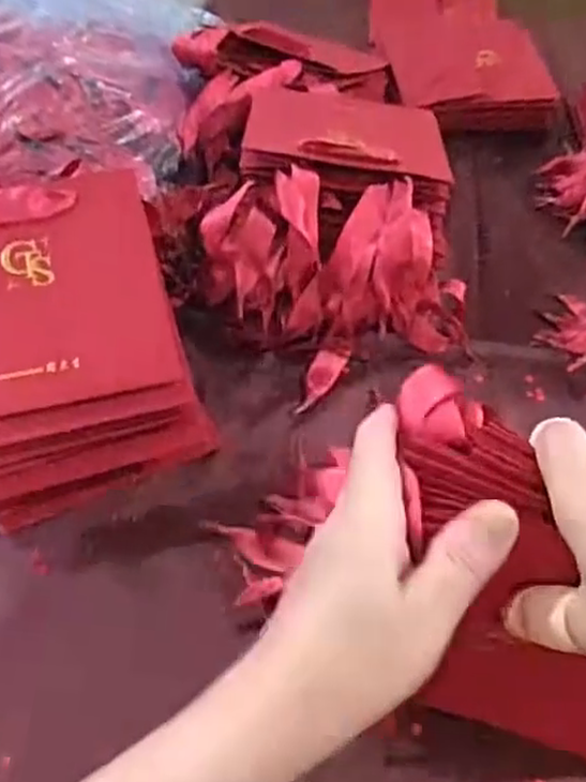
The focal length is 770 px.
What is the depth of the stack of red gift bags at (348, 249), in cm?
54.6
